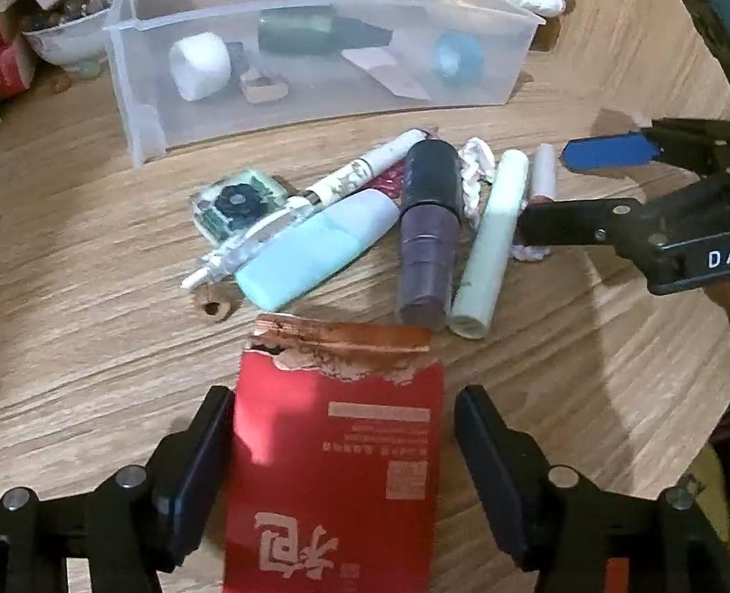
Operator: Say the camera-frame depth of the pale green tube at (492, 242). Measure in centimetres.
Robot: 16.2
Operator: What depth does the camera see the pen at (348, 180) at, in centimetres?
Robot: 17.4
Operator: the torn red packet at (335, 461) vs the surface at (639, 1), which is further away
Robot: surface at (639, 1)
